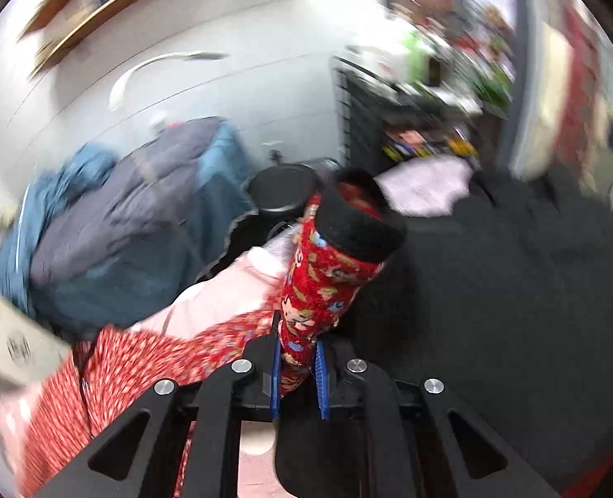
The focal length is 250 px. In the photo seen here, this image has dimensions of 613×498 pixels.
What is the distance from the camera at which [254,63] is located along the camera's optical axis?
0.851 meters

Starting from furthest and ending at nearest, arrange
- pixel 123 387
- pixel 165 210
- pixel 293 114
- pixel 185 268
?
pixel 293 114 > pixel 185 268 > pixel 165 210 > pixel 123 387

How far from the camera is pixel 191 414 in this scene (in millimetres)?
61

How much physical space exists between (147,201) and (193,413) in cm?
72.0

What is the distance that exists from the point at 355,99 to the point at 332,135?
388 mm

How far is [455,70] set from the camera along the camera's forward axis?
1.727 ft

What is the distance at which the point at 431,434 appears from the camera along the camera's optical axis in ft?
0.157

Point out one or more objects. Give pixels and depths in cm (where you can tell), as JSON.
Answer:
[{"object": "dark garment", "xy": [504, 294]}, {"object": "black-trimmed cuff", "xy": [355, 228]}, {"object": "blue-grey padded coat", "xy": [133, 216], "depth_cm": 59.7}, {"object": "cluttered shelf", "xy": [421, 121], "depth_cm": 58.1}]

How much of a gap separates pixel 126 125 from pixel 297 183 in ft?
3.074

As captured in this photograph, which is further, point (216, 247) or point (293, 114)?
point (293, 114)

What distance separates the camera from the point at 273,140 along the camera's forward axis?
115.9cm

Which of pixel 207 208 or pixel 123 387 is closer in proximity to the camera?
pixel 123 387

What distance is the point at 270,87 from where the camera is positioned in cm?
95.0

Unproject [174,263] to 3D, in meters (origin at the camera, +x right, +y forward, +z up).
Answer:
(-0.409, 0.716, -0.042)

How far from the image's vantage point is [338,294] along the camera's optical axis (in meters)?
0.071

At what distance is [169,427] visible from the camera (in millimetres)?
49

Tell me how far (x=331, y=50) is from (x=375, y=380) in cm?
116.6

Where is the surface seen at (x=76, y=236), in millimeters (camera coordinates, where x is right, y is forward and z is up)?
(-927, 717, 58)
